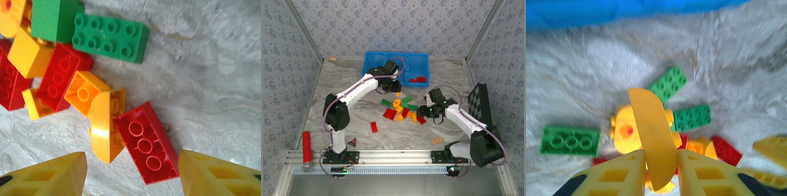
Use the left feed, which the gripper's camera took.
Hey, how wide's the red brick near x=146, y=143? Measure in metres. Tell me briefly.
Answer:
For the red brick near x=146, y=143, the width is 0.036 metres.
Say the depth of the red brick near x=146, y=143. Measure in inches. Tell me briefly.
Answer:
Measured from the camera, the red brick near x=146, y=143 is 5.4 inches away.
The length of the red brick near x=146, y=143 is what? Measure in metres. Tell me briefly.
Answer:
The true length of the red brick near x=146, y=143, not its pixel size, is 0.062 metres.
